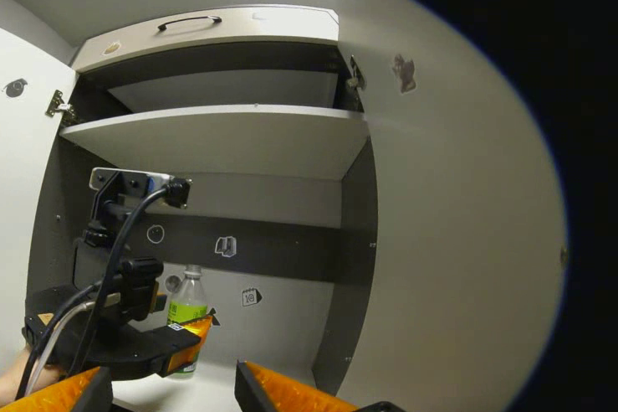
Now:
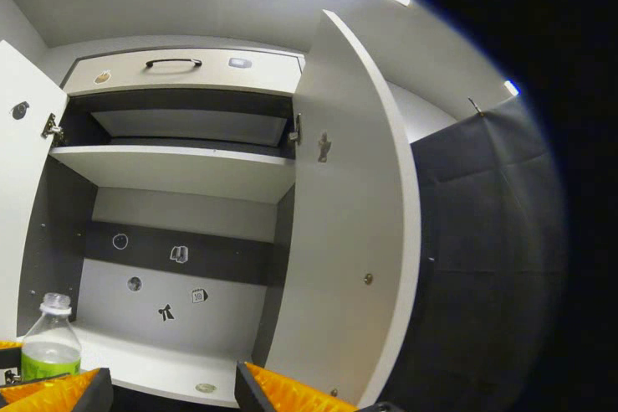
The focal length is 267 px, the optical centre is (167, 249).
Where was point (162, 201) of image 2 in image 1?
[202, 184]
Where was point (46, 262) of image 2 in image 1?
[64, 260]
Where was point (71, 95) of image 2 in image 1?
[80, 72]
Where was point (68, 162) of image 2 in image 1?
[84, 143]
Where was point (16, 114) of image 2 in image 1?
[11, 91]
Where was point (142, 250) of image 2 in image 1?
[181, 244]
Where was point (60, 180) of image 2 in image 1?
[76, 166]
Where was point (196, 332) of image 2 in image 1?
[247, 342]
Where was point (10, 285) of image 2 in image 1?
[15, 287]
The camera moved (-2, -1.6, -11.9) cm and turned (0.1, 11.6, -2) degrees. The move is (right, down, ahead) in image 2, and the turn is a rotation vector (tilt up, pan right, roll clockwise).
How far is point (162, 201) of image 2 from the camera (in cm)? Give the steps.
Same point in image 1: (202, 184)
Lens distortion: too large to triangulate
Estimated depth ≈ 66.8 cm
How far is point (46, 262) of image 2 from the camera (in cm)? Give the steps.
Same point in image 1: (64, 260)
Lens distortion: too large to triangulate
Estimated depth ≈ 54.5 cm
